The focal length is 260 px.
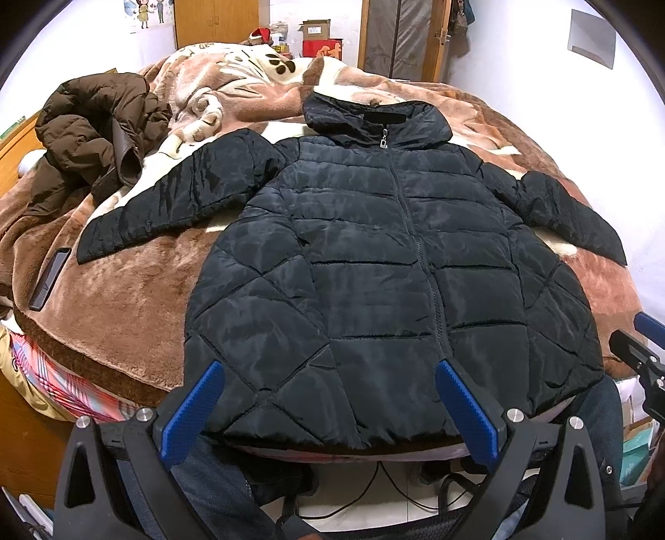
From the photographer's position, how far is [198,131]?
0.519 metres

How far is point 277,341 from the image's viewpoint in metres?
0.209

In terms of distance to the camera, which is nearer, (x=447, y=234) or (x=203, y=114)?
(x=447, y=234)

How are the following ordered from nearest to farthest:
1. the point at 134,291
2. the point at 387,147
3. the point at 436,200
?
the point at 134,291 < the point at 436,200 < the point at 387,147

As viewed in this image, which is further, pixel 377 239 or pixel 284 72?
pixel 284 72

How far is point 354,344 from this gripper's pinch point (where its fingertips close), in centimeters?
10.4

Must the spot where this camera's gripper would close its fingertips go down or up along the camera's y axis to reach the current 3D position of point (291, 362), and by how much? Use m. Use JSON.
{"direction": "down", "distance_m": 0.029}

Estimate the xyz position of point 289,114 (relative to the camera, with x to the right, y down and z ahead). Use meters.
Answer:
(-0.113, -0.498, 0.618)

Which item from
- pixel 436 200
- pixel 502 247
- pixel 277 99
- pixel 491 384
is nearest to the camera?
pixel 491 384

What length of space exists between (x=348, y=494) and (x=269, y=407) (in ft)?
1.764

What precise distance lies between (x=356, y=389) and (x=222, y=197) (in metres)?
0.312

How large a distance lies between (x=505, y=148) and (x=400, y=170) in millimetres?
464

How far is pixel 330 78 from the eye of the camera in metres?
0.705

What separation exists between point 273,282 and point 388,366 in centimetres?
13.5

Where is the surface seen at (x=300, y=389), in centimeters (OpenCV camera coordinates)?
(-2.3, 8.3, 19.1)

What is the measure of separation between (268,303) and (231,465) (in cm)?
17.4

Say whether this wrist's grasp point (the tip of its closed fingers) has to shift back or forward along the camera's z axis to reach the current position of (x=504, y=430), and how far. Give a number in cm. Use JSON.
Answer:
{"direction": "back", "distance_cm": 7.2}

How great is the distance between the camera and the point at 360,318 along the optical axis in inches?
9.64

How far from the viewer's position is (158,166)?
43.6 centimetres

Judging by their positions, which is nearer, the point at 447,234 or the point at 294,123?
the point at 447,234

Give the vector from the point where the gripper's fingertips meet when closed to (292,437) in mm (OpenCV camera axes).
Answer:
(-27, 80, 36)

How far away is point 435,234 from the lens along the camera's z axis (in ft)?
1.035

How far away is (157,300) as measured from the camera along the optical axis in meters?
0.261

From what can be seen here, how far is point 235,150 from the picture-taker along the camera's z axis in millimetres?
359

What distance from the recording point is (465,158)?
1.419 ft

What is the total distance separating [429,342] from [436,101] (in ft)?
2.982

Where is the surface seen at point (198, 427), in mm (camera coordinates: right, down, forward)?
(-51, 56, 80)
